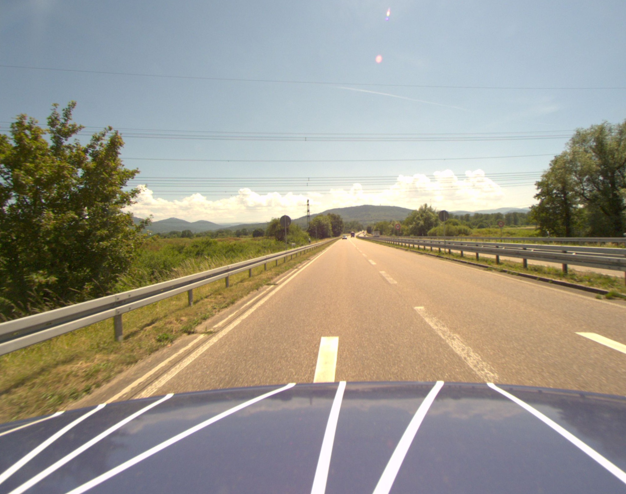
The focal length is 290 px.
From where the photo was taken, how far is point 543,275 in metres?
8.14

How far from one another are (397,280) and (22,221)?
952 cm

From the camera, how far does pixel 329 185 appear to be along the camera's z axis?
50629mm

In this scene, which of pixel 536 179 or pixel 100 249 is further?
pixel 536 179

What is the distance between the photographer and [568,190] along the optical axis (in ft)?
110

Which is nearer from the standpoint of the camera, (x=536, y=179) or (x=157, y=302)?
(x=157, y=302)

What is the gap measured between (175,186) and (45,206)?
44251 mm

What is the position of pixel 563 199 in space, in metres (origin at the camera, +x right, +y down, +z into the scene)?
(33.26, -6.18, 34.32)

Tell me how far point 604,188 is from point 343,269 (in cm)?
3586

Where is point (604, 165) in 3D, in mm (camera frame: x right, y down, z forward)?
(32595, -9058, 28330)

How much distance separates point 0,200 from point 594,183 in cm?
4620

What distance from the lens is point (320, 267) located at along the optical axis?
14.9 m

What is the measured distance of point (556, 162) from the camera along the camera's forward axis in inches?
1173

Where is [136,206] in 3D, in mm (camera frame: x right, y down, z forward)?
(-5976, -1408, 10691)

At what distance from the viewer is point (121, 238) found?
346 inches

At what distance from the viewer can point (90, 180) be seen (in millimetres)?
7806

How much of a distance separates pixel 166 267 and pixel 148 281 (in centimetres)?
284

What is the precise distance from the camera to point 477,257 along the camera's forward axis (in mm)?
13203

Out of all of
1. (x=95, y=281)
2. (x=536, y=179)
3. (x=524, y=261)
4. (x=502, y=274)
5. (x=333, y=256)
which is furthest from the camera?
(x=536, y=179)

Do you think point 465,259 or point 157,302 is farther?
point 465,259

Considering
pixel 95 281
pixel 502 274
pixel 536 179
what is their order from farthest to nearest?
pixel 536 179 → pixel 502 274 → pixel 95 281

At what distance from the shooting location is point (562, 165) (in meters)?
30.6

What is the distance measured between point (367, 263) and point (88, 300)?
10651 millimetres
